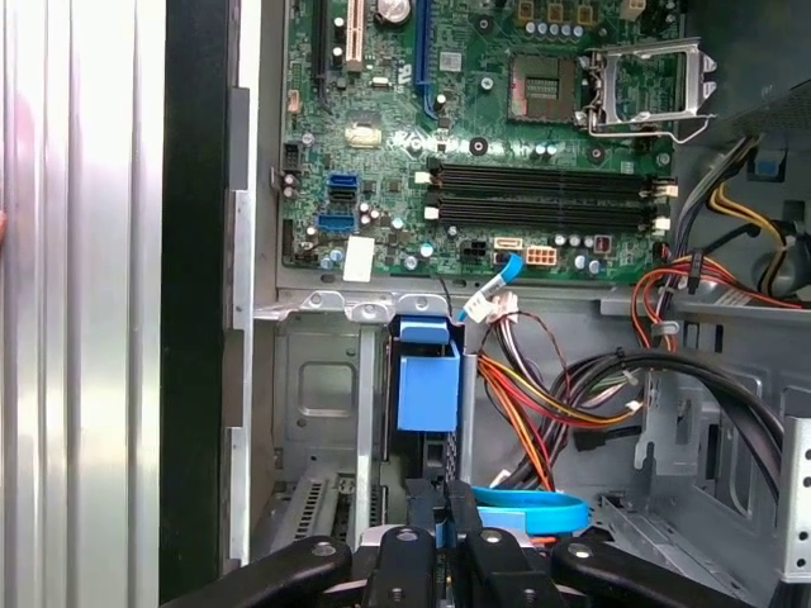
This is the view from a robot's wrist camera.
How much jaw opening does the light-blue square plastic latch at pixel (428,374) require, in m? 0.021
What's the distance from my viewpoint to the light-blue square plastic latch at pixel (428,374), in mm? 174
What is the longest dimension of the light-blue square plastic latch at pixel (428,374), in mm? 40
